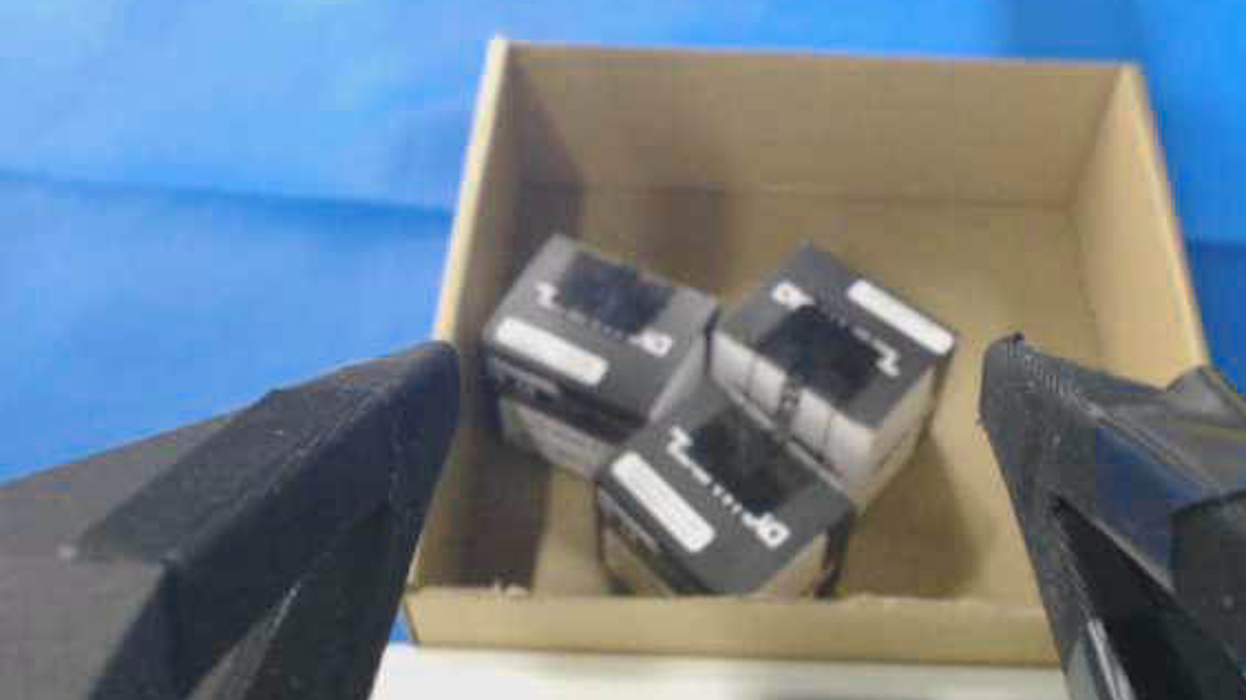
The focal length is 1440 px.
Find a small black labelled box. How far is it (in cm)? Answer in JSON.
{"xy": [590, 345], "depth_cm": 42.3}
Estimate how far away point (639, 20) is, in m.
0.59
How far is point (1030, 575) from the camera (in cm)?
44.4
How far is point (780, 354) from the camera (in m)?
0.42
